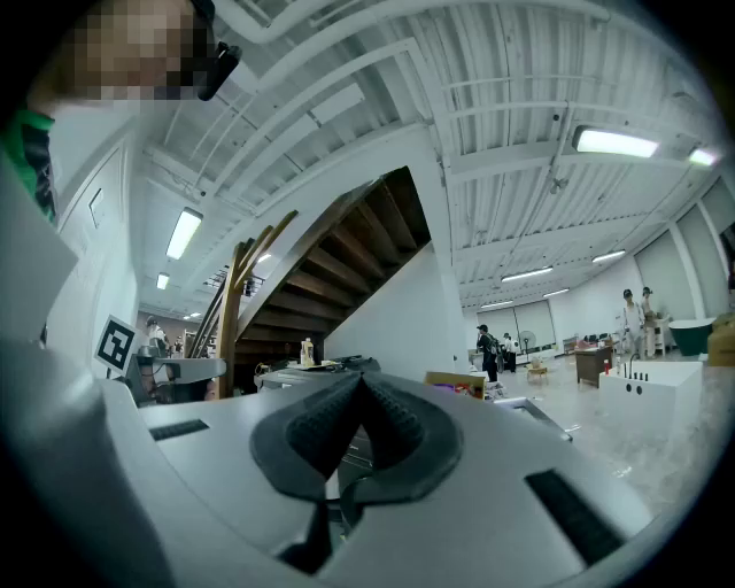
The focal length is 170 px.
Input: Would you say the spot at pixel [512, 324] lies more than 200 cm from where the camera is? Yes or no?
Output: yes
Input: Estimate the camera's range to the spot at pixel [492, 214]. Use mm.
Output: 1811
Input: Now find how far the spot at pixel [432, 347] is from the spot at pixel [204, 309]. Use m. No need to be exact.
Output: 4.80
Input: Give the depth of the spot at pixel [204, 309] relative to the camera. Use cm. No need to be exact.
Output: 324
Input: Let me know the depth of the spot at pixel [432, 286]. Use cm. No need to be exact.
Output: 208
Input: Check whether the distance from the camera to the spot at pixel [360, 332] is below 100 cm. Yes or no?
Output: no
